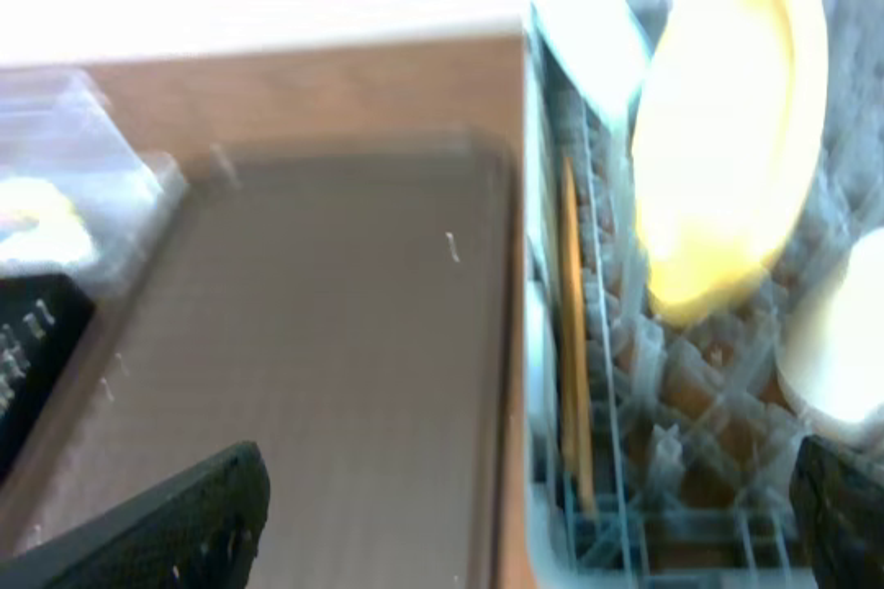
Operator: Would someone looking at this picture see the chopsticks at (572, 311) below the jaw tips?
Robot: no
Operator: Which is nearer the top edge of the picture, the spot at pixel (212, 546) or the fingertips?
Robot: the fingertips
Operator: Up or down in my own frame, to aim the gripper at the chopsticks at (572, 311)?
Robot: down
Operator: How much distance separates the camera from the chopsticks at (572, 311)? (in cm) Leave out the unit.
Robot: 33.6
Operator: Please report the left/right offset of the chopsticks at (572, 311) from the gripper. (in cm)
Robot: right 3.2
